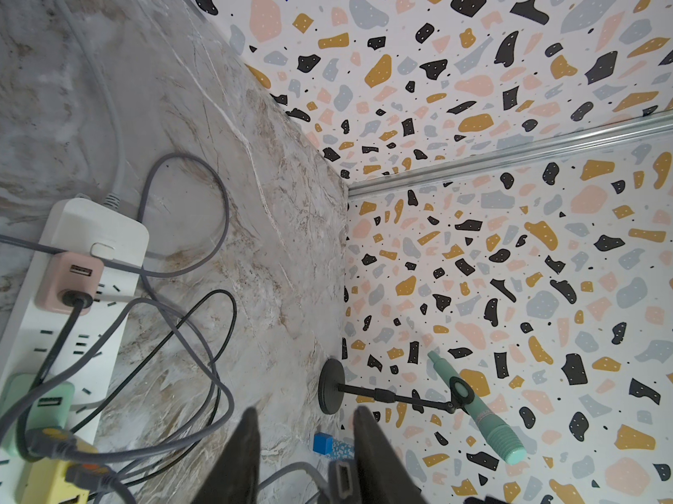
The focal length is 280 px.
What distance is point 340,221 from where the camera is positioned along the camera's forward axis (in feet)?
2.559

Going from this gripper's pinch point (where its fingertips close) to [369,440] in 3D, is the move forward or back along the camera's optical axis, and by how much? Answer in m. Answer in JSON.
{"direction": "back", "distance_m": 0.018}

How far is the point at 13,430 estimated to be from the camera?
0.171 m

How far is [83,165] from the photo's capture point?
0.250 meters

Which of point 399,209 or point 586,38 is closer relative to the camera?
point 586,38

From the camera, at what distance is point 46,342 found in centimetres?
19.6

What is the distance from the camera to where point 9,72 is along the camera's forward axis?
0.683 feet

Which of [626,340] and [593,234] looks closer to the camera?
[626,340]

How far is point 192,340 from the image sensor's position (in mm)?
338

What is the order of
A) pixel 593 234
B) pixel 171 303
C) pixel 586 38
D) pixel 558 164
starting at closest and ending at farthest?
pixel 171 303 < pixel 586 38 < pixel 593 234 < pixel 558 164

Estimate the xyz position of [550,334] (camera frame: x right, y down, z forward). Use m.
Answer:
(0.450, 0.166, 0.651)

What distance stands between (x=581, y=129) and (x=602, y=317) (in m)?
0.368

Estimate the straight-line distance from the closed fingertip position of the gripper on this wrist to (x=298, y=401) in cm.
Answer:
50.0

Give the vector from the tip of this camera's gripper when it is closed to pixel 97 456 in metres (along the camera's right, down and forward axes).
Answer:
(-0.144, 0.070, 0.070)

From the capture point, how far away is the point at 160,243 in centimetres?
31.2

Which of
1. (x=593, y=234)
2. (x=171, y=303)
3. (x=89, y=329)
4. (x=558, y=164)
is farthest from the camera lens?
(x=558, y=164)

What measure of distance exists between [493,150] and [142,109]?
727 mm

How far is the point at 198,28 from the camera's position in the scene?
1.280 feet

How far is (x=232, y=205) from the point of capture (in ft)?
1.380

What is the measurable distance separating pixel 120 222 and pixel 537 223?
797 mm

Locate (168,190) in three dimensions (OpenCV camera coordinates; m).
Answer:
(-0.206, -0.070, 0.327)

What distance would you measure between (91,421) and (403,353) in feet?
2.177

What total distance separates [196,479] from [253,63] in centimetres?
60.7

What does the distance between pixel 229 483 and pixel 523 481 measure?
79.2 cm

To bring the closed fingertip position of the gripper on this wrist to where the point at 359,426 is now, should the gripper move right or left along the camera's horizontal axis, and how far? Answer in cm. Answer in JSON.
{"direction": "right", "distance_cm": 1.7}

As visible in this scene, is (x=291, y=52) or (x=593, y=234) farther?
(x=593, y=234)

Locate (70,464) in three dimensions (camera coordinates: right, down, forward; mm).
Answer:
(-177, 133, 165)
